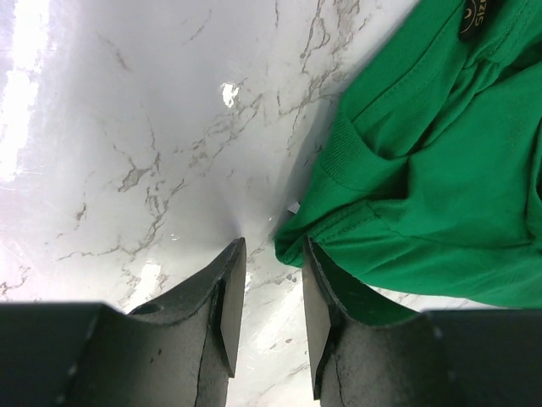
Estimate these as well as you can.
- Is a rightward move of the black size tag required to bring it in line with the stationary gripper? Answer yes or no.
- No
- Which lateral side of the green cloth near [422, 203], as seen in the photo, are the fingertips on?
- Left
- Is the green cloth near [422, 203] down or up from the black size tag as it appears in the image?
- Down
